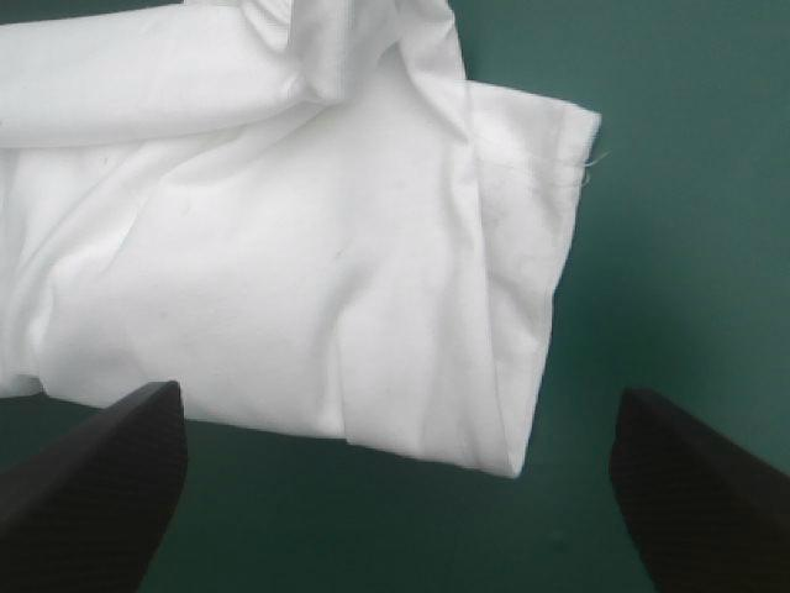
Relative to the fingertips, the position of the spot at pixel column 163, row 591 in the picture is lower.
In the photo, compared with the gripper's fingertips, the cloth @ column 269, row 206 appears higher.
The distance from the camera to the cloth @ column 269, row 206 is 8.2 inches.
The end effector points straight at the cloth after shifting 1.7 inches left and 0.8 inches up.
